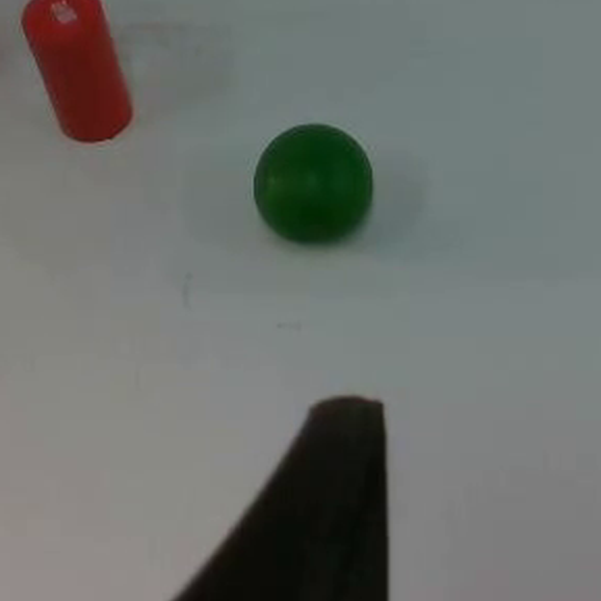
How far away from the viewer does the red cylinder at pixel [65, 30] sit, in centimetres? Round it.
46 cm
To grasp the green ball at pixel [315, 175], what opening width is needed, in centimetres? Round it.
4 cm
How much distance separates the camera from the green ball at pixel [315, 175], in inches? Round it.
18 in
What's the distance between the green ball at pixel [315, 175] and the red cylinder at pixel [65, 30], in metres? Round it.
0.11 m
